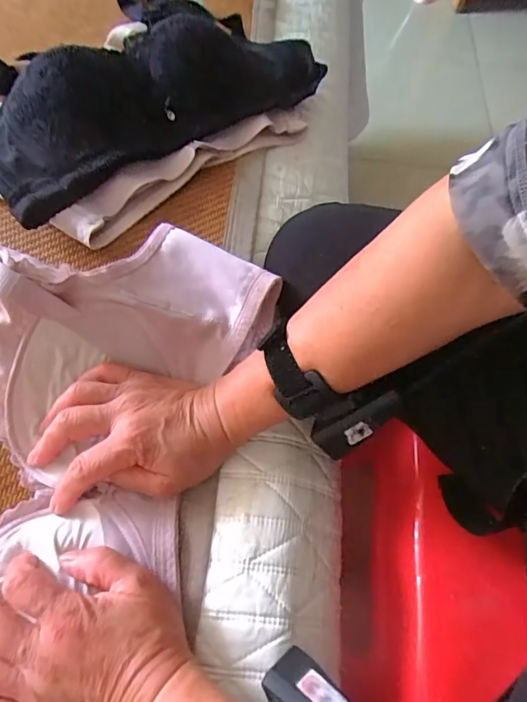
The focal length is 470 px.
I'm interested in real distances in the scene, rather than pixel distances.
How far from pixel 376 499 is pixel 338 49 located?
58.8 centimetres

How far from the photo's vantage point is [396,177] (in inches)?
47.33

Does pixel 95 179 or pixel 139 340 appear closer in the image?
pixel 139 340

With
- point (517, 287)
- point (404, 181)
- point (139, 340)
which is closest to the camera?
point (517, 287)

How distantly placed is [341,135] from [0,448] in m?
0.489

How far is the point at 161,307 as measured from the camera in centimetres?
34.7

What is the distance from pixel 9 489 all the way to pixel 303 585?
21.0cm

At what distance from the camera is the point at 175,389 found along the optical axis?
346 mm

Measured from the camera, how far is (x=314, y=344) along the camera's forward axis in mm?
286

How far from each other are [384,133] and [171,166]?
0.936m

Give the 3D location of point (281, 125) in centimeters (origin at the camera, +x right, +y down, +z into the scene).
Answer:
(1.9, -23.2, 48.0)

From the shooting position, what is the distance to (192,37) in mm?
432

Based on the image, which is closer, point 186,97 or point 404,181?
point 186,97

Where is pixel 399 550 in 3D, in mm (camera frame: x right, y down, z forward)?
(120, 176, 425)

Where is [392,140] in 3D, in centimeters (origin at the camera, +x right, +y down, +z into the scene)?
(32.3, -52.9, 118.4)

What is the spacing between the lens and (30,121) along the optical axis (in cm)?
37.5

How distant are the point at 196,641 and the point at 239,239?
307 millimetres

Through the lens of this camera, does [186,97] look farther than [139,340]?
Yes

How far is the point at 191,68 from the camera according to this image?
435mm

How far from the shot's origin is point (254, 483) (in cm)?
33.9

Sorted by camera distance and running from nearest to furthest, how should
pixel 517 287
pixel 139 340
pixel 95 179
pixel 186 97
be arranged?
pixel 517 287
pixel 139 340
pixel 95 179
pixel 186 97

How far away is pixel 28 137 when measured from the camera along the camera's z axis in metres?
0.377

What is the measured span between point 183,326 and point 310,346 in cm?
11.2
